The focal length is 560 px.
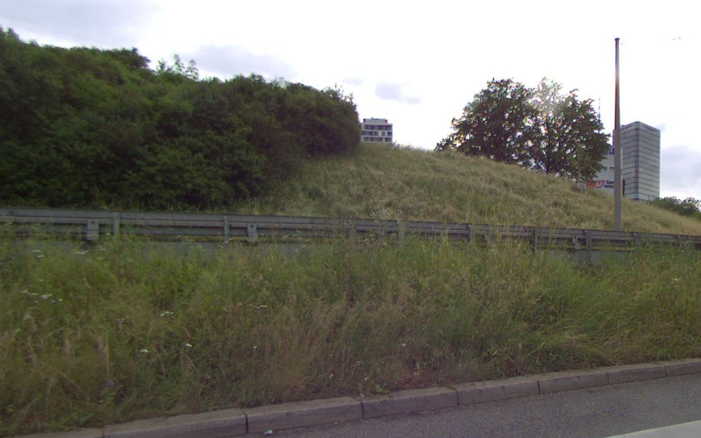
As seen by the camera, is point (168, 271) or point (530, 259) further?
point (530, 259)

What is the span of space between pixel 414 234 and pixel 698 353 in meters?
4.12

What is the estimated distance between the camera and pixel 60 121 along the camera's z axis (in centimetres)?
2156

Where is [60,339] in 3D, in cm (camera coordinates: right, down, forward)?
(-245, 99, 507)

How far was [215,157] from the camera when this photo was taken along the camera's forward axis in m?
24.1

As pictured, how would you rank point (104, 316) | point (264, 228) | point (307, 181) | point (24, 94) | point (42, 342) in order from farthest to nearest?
point (307, 181) → point (24, 94) → point (264, 228) → point (104, 316) → point (42, 342)

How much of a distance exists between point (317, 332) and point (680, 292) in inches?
227

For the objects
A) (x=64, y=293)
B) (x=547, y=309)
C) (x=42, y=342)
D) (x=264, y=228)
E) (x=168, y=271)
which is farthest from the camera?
(x=264, y=228)

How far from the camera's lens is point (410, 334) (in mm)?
5947

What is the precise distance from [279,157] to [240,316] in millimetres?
21919

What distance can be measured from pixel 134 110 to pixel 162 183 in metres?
2.91

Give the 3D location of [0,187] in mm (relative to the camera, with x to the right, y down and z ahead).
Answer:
(-11593, -962, 20506)

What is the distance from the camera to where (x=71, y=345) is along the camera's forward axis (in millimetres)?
4954

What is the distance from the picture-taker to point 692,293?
7840 mm

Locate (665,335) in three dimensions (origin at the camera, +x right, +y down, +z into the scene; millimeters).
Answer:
(4260, 1511, 7101)

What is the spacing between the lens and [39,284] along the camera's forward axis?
236 inches

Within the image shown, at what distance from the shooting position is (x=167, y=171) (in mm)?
22483

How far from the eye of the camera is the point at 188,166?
75.0ft

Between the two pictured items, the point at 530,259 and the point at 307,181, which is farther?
the point at 307,181

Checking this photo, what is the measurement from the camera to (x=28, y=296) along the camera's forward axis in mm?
5900

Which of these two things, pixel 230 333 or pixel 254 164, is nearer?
pixel 230 333

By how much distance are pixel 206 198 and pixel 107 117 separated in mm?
4513

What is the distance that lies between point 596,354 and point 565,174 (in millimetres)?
43506
